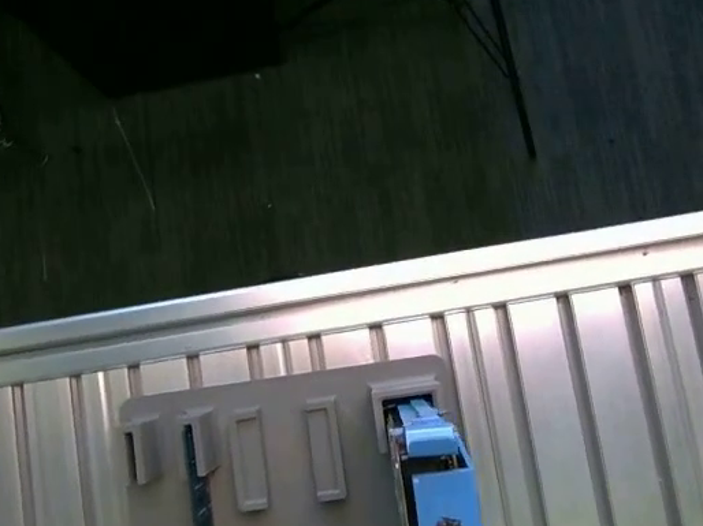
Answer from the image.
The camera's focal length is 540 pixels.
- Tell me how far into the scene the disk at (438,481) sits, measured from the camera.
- 0.185 m.
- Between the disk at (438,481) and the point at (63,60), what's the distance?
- 1.339 m.
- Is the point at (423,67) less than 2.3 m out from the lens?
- Yes.
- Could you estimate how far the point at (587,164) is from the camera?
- 1.136 m.
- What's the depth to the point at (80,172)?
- 1.191 m.
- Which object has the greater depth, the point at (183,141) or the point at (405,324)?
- The point at (183,141).
